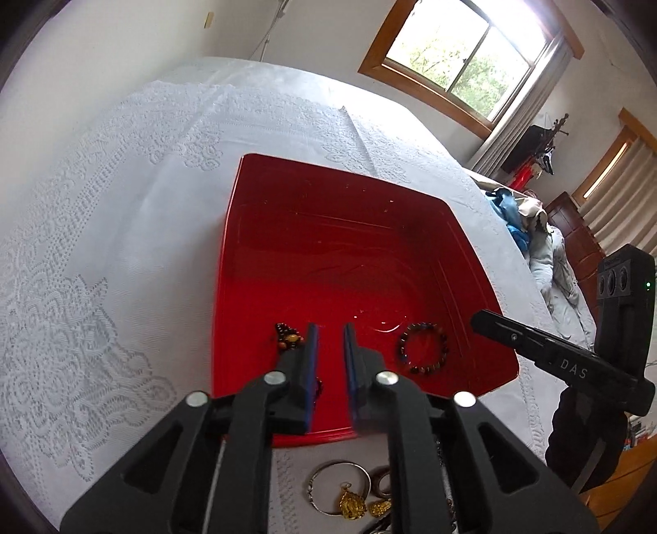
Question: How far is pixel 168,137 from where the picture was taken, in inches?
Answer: 11.3 inches.

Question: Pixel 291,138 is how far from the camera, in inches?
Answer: 15.1 inches.

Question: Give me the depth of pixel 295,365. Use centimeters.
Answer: 8.9 centimeters.

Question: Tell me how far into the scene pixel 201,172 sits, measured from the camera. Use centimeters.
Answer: 26.7 centimeters.

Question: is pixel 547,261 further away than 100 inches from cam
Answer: Nope.

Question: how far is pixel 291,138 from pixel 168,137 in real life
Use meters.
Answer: 0.207 meters.

